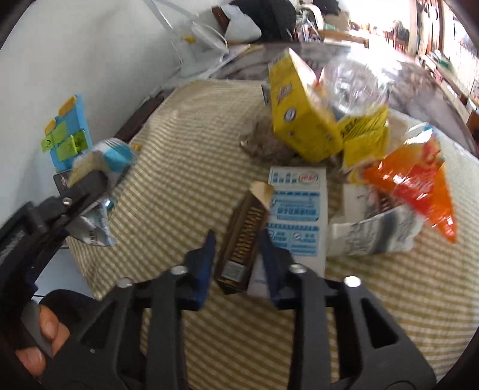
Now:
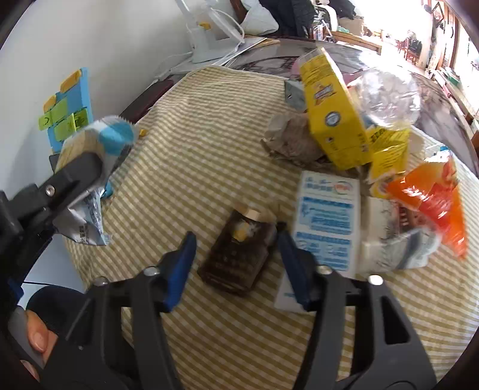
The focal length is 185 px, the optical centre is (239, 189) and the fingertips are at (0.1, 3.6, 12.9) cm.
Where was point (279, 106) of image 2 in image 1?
[259, 110]
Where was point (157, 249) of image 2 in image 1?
[153, 251]
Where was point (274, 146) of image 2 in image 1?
[250, 147]
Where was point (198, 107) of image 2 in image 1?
[186, 119]
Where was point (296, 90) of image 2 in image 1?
[269, 93]
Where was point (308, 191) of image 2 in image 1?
[274, 184]
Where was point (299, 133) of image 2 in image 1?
[268, 133]
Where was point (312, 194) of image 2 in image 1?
[277, 187]
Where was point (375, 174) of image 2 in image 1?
[350, 162]
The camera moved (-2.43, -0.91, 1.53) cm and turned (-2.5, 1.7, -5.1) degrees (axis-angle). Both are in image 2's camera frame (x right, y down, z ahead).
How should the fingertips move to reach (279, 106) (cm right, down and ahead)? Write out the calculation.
Same point in image 1: (259, 110)
Lens distortion: too large to triangulate
Depth ≈ 25.5 cm
Right of the camera ≈ 6.0 cm
Down from the camera ≈ -12.4 cm
From the fingertips = (right, down, depth) − fingertips = (6.0, -12.4, 25.5) − (0.1, 3.6, 12.9) = (5.9, -16.0, 12.6) cm
Between the fingers? no
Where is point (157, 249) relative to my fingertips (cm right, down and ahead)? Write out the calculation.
Same point in image 1: (153, 251)
Lens distortion: too large to triangulate
Depth ≈ 17.1 cm
Right of the camera ≈ -8.5 cm
Down from the camera ≈ 6.2 cm
From the fingertips = (right, down, depth) − fingertips = (-8.5, 6.2, 17.1) − (0.1, 3.6, 12.9) = (-8.6, 2.6, 4.2) cm
Between the fingers? no
